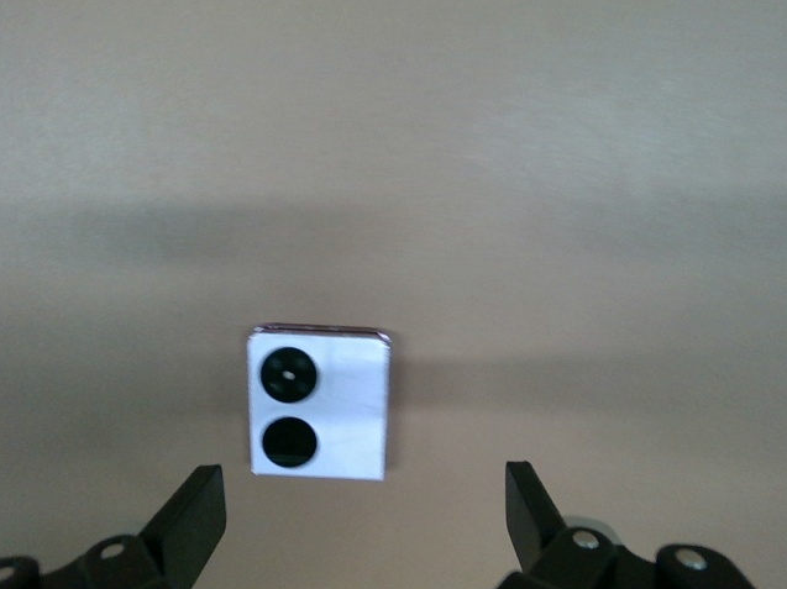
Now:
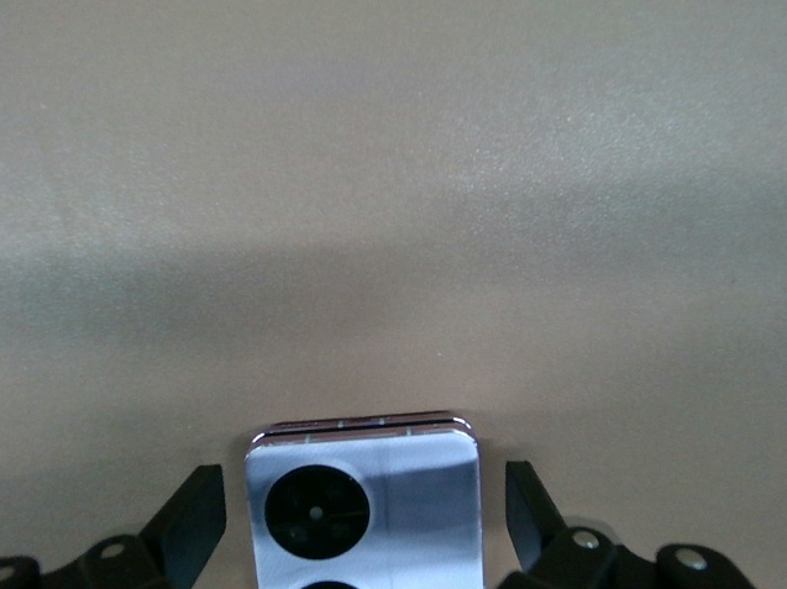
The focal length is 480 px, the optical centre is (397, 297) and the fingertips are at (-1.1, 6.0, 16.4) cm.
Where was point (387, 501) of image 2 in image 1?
[331, 375]
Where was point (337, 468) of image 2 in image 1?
[303, 351]
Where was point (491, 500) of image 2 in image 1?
[397, 388]
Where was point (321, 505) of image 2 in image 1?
[292, 371]
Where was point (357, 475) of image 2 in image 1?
[314, 357]
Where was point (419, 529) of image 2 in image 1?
[349, 394]
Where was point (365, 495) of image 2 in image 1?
[318, 369]
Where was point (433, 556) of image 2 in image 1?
[355, 411]
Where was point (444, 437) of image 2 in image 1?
[368, 342]
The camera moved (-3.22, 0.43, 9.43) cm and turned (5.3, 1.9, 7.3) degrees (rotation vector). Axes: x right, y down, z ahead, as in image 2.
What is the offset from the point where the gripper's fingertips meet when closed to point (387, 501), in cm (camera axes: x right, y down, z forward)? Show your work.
Match in image 1: (331, 375)
Lens distortion: small
Corrected for the turn = (331, 375) rotated by (-5.3, -1.9, -7.3) degrees = (327, 431)
Disparity in y = 431 − 501 = -70 px
Pixels from centre = 431 − 297 = 134 px
Depth = (focal length × move down − pixels from centre × move ahead) ÷ disparity = (480 × 0.43 − 134 × 9.43) ÷ (-70) = (206.4 − 1263.62) ÷ (-70) = -1057.22 ÷ (-70) = 15.1 cm
Right of the camera = (x − centre x) × depth ÷ focal length = (387 − 397) × 15.1 ÷ 480 = -0.3 cm
Down from the camera = (y − centre y) × depth ÷ focal length = (501 − 297) × 15.1 ÷ 480 = 6.4 cm
Offset = (right, down, depth) − fingertips = (-0.3, 6.4, 15.1) − (-1.1, 6.0, 16.4) = (0.8, 0.4, -1.3) cm
Would the fingertips close on that exact spot? yes
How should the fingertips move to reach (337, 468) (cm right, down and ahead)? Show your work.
Match in image 1: (303, 351)
Lens distortion: small
Corrected for the turn = (303, 351) rotated by (-5.3, -1.9, -7.3) degrees = (295, 410)
Disparity in y = 410 − 468 = -58 px
Pixels from centre = 410 − 297 = 113 px
Depth = (focal length × move down − pixels from centre × move ahead) ÷ disparity = (480 × 0.43 − 113 × 9.43) ÷ (-58) = (206.4 − 1065.59) ÷ (-58) = -859.19 ÷ (-58) = 14.8 cm
Right of the camera = (x − centre x) × depth ÷ focal length = (337 − 397) × 14.8 ÷ 480 = -1.9 cm
Down from the camera = (y − centre y) × depth ÷ focal length = (468 − 297) × 14.8 ÷ 480 = 5.3 cm
Offset = (right, down, depth) − fingertips = (-1.9, 5.3, 14.8) − (-1.1, 6.0, 16.4) = (-0.8, -0.7, -1.6) cm
Would the fingertips close on that exact spot? yes
